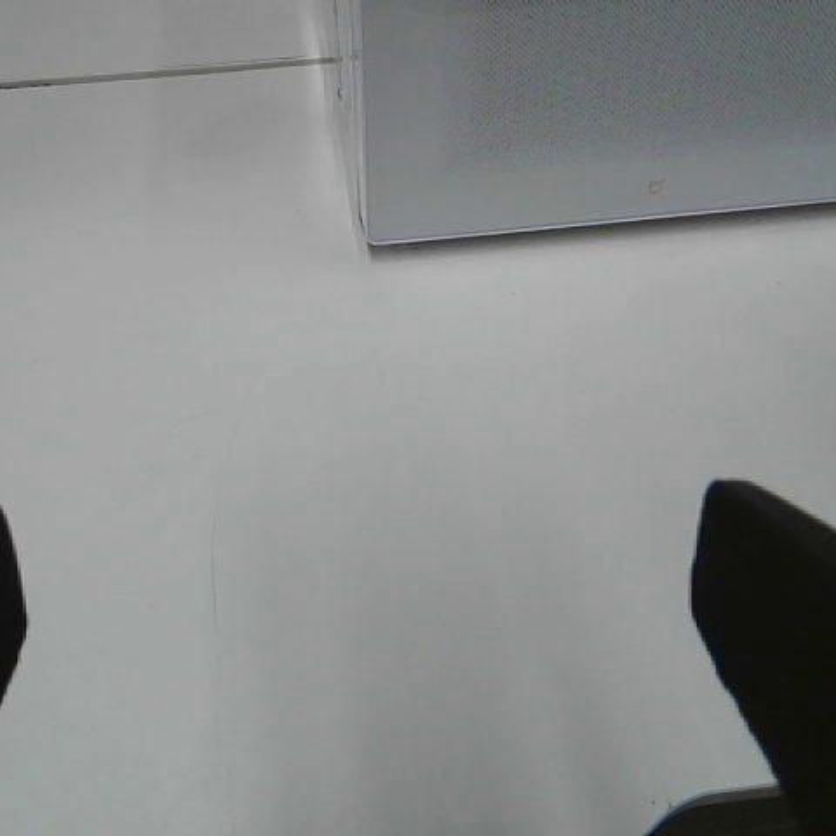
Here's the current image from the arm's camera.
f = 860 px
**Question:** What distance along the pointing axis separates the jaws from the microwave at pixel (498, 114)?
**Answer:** ~14.6 inches

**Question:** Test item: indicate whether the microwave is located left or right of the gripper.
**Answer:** right

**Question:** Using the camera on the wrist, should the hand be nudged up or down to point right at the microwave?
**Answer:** up

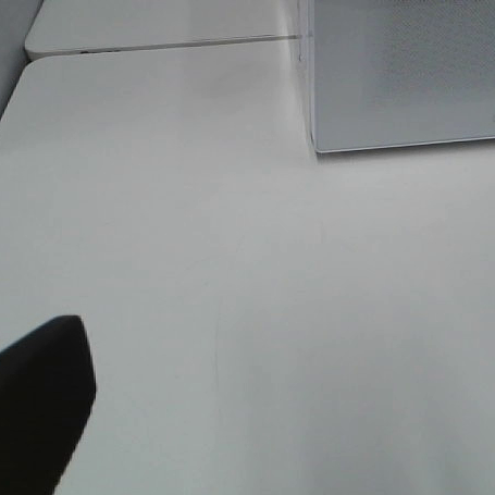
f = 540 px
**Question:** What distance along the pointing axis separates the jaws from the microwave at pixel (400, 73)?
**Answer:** ~15.1 inches

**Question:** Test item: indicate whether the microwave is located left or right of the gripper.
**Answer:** right

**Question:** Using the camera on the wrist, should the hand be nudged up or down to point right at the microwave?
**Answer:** up

